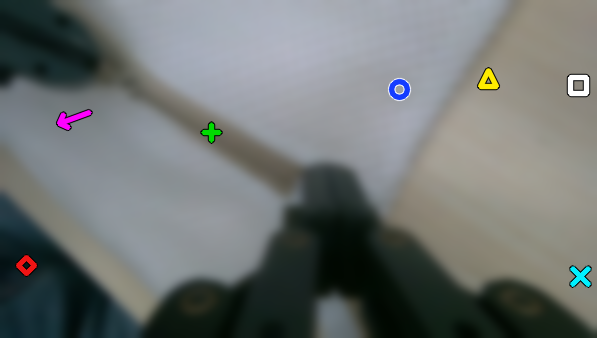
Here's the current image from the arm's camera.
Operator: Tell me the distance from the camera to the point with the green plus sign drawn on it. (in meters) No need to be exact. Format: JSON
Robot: {"value_m": 0.12}
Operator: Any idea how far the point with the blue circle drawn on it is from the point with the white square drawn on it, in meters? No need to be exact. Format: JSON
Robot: {"value_m": 0.06}
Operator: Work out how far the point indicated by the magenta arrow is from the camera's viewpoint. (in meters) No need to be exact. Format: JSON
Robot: {"value_m": 0.13}
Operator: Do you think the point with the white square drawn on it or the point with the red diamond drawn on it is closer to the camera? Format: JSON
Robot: {"value": "point with the white square drawn on it"}
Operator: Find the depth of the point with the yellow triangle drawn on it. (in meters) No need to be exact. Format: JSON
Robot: {"value_m": 0.11}
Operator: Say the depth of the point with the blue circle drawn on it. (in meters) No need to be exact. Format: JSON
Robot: {"value_m": 0.11}
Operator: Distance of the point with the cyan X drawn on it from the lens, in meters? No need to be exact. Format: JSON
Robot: {"value_m": 0.10}
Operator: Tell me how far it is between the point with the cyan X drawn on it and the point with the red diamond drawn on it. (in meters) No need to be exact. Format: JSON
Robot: {"value_m": 0.31}
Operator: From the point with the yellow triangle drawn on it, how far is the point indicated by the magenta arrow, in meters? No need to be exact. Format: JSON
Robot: {"value_m": 0.17}
